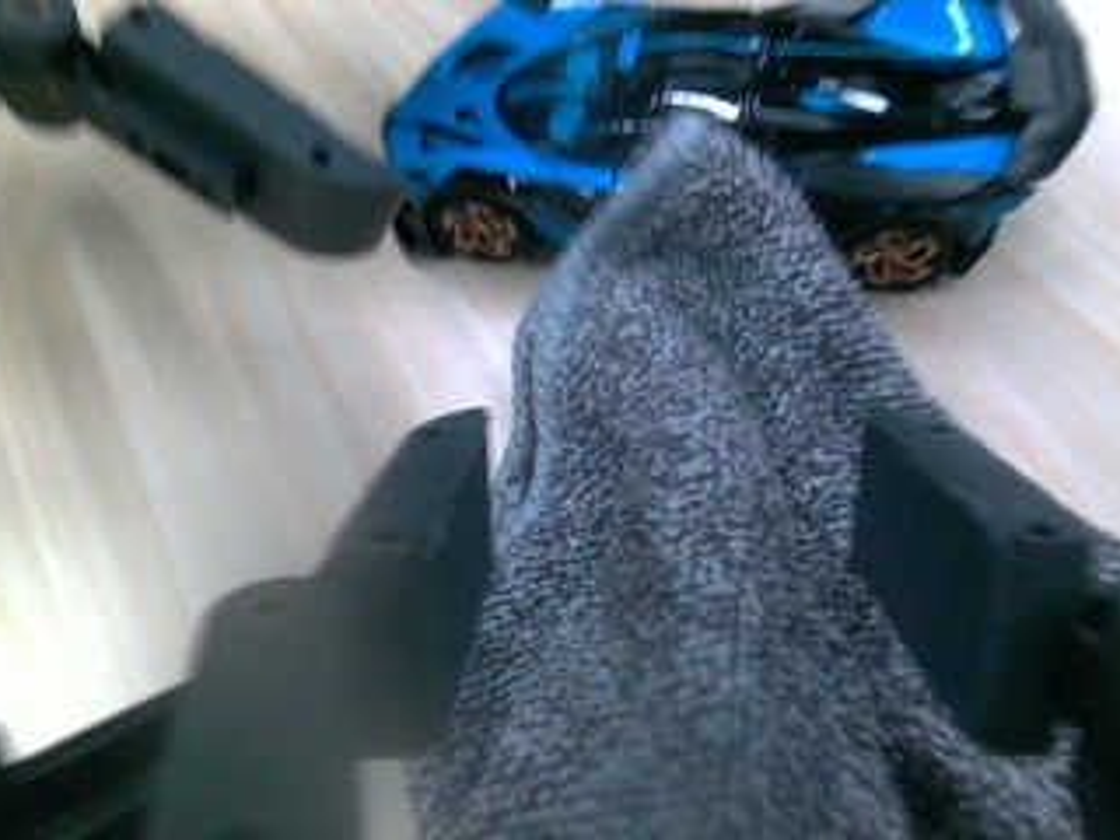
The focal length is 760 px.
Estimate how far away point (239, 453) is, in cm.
16.4
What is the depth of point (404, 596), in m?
0.067
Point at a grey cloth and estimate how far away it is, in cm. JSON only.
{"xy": [698, 705], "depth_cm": 9.6}
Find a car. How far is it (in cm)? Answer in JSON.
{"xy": [915, 99], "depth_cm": 15.0}
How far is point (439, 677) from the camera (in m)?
0.073
